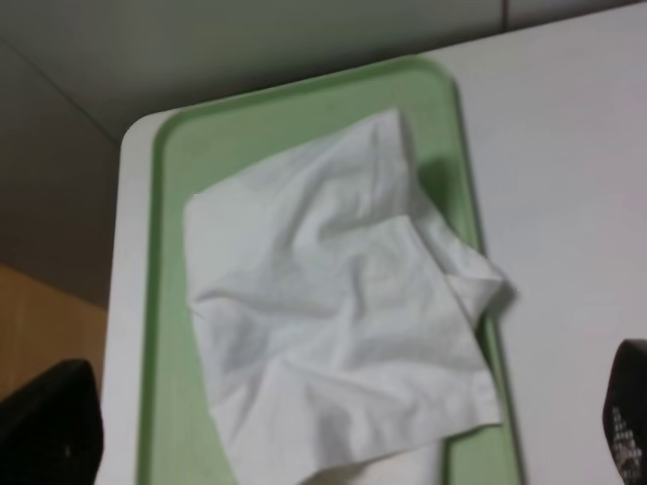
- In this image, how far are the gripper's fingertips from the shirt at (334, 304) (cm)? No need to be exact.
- 28 centimeters
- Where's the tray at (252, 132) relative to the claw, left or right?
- left
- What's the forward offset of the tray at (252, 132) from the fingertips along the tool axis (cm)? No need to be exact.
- 43 centimeters
